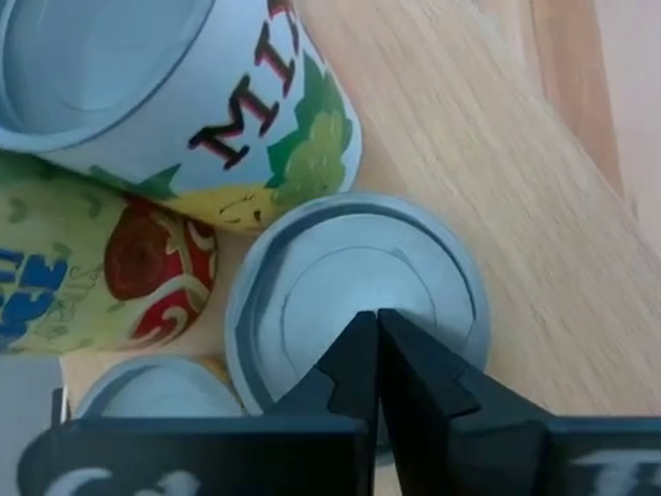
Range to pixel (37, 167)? 3.6 in
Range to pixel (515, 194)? 4.9 in
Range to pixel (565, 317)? 4.5 in
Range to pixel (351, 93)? 5.8 in
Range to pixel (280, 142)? 4.0 in
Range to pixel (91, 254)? 4.1 in
